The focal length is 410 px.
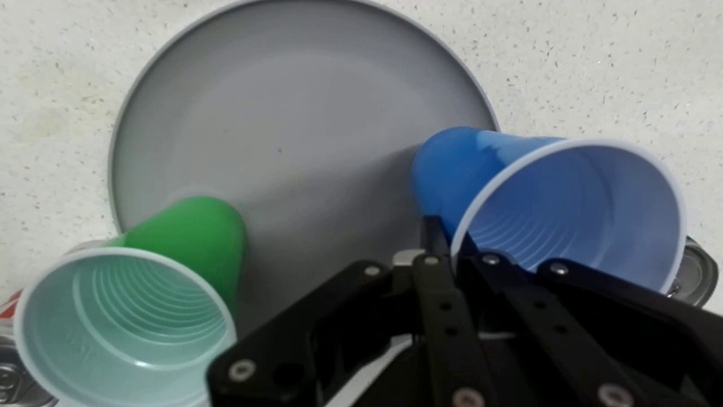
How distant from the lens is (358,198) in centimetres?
29.1

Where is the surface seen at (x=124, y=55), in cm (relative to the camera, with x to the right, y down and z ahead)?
(-14.4, -8.9, 24.9)

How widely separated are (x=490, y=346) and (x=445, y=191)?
0.089 m

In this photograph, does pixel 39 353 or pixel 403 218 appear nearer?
pixel 39 353

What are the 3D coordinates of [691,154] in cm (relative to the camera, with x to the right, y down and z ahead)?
(24.0, -3.6, 30.4)

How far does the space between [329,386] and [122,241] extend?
0.123m

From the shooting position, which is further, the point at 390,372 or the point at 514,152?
the point at 514,152

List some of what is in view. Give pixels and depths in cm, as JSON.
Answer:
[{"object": "plate", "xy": [305, 113], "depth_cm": 26.8}]

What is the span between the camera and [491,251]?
0.133 metres

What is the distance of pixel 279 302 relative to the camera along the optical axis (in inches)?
12.32

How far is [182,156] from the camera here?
0.270 m

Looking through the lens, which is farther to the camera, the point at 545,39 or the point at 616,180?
the point at 545,39

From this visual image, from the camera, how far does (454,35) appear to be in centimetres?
26.4

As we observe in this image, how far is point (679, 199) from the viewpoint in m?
0.146

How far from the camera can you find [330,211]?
29.3cm

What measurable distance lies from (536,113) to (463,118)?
0.053 m

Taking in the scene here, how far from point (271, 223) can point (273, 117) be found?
2.90 inches

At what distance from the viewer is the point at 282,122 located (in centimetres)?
26.9
